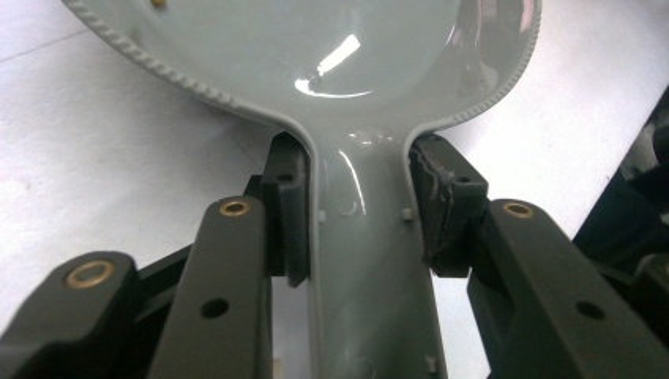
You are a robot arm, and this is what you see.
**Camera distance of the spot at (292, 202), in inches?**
3.0 in

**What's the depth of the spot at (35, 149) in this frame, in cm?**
11.0 cm

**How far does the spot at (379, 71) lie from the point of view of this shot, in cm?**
13.2 cm

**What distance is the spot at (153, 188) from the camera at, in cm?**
11.8 cm

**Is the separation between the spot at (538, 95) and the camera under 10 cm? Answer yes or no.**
no

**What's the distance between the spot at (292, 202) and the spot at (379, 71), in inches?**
3.1 in

